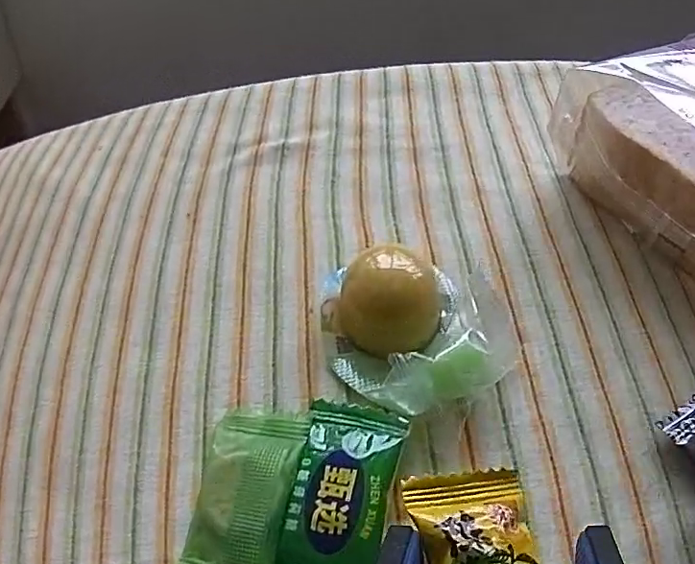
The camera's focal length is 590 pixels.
* **farther from lens, point (58, 368) or point (403, 148):** Point (403, 148).
* **point (661, 358) / point (689, 422) distance:** 1.0 in.
* **point (528, 35) camera range:** 25.5 in.
* **point (434, 525) depth (from camera):** 4.4 in.
* **more distant of point (661, 358) / point (689, 422):** Point (661, 358).
* **point (514, 338) camera distance:** 6.0 in.
